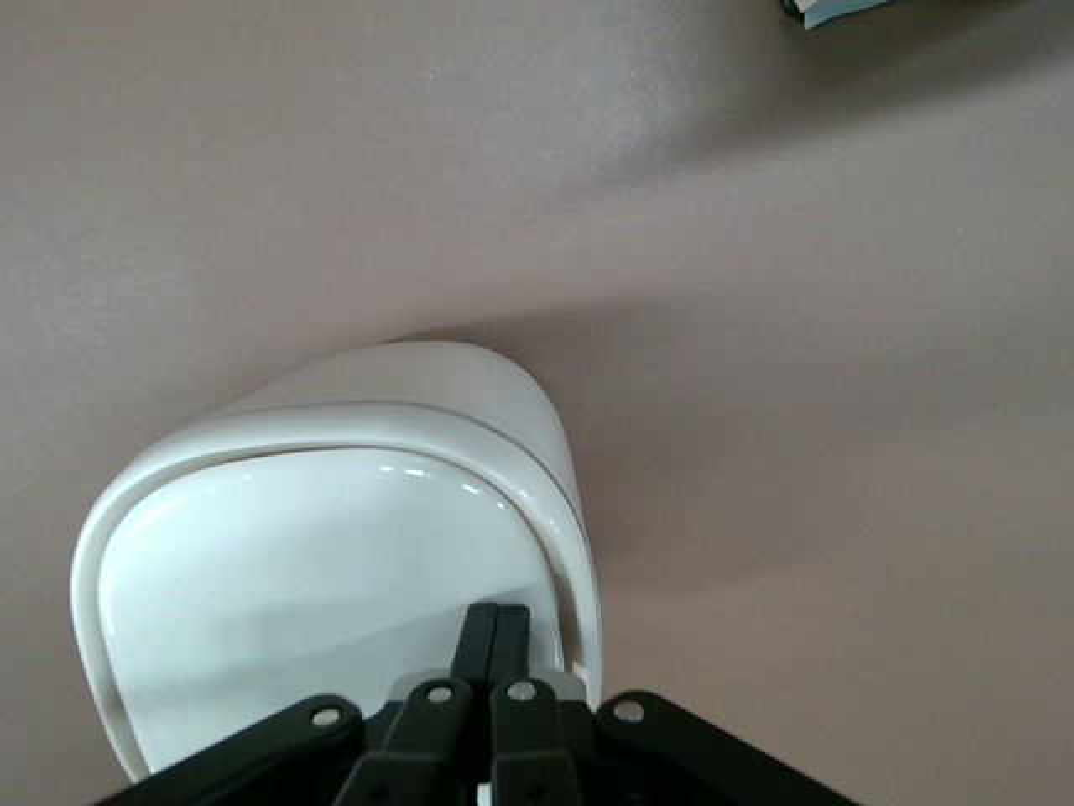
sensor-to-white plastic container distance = 5.7 in
